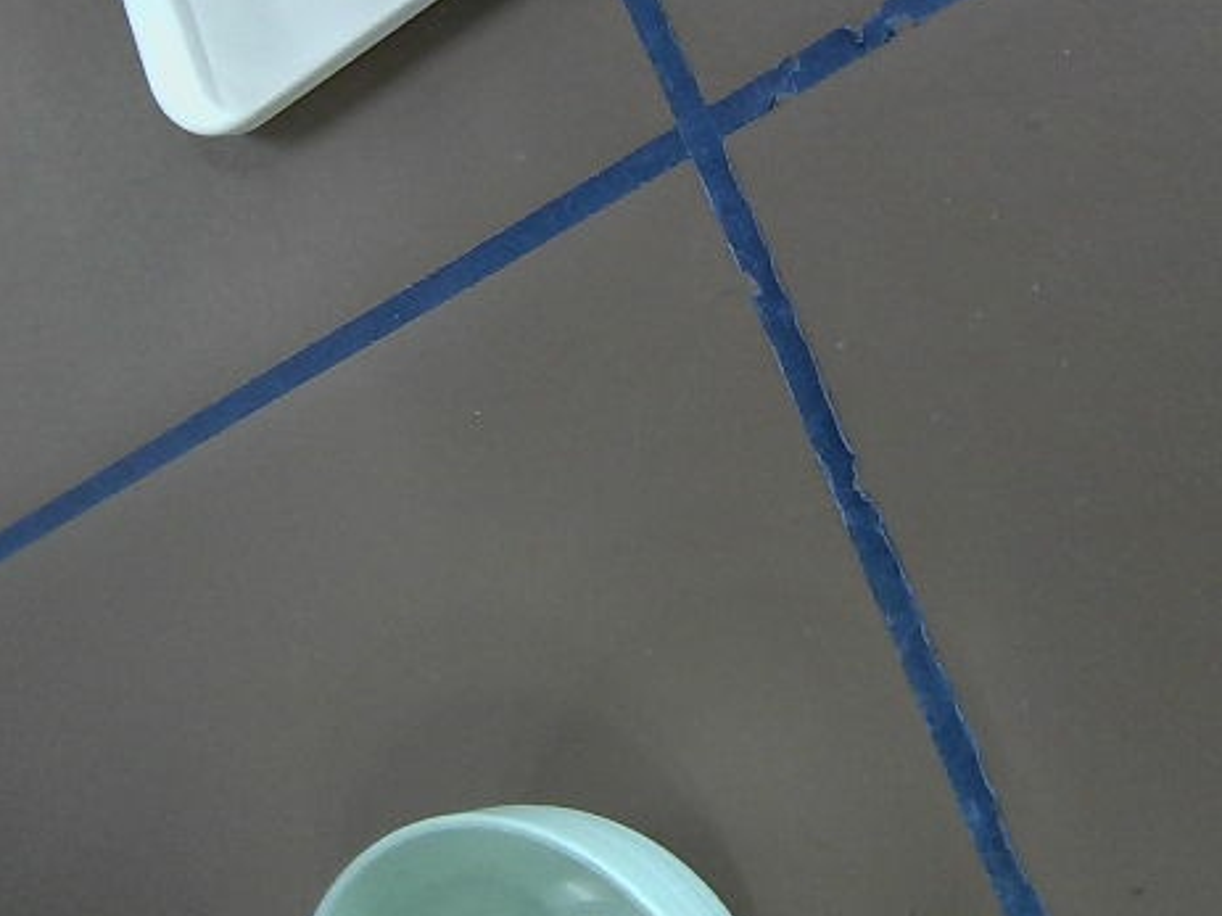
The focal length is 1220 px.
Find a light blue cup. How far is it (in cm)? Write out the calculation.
Pixel: (494, 880)
Edge pixels: (336, 883), (700, 883)
Span in the image = 700 − 336 = 364 px
Actual span ≈ 9.2 cm
Depth = focal length × actual span ÷ span in the image = 1220 × 9.2 ÷ 364 = 30.8 cm
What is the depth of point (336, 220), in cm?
38.6
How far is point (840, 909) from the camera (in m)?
0.31
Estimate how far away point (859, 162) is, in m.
0.31
